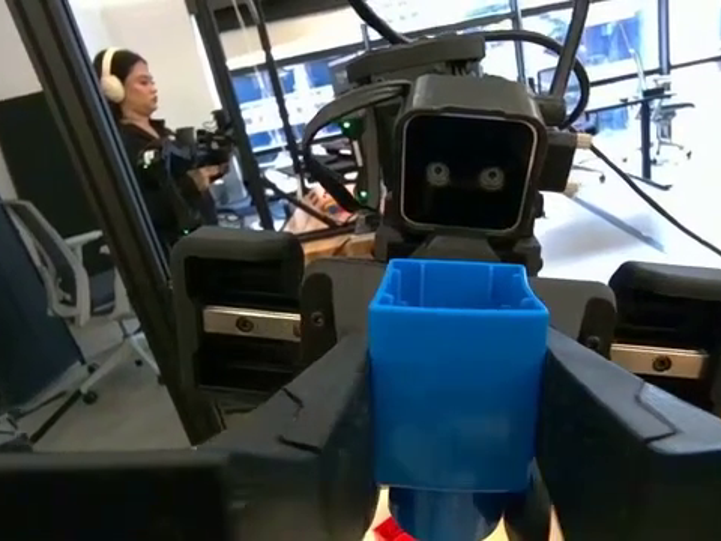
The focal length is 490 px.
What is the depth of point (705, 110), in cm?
445.1
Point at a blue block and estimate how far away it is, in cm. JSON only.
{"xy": [458, 313], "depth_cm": 8.5}
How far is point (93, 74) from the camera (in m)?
0.425
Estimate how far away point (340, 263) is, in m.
0.150
